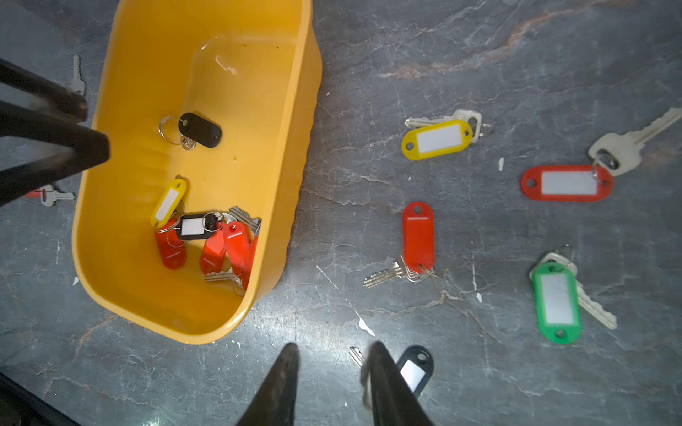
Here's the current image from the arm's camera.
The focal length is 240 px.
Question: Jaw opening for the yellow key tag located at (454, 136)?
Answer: The true width of the yellow key tag located at (454, 136) is 0.9 inches.

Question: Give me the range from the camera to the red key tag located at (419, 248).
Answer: The estimated depth of the red key tag located at (419, 248) from the camera is 7.0 inches.

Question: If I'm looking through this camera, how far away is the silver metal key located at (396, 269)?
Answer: The estimated depth of the silver metal key located at (396, 269) from the camera is 7.2 inches.

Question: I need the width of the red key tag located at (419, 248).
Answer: To fit around the red key tag located at (419, 248), the fingers should spread 0.9 inches.

